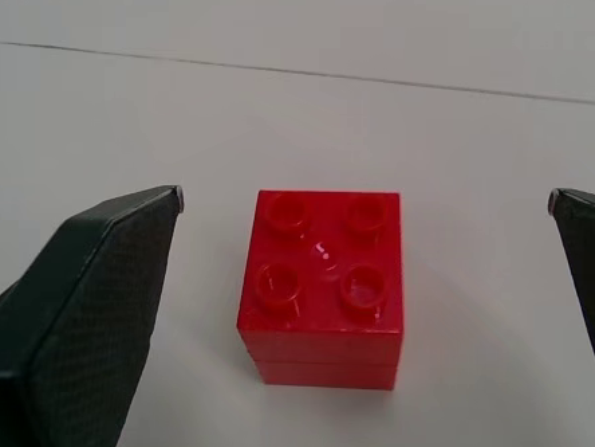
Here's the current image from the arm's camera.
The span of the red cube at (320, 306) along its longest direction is 4.4 cm.
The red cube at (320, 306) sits 10.1 cm from the camera.
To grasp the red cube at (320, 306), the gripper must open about 3.1 cm.
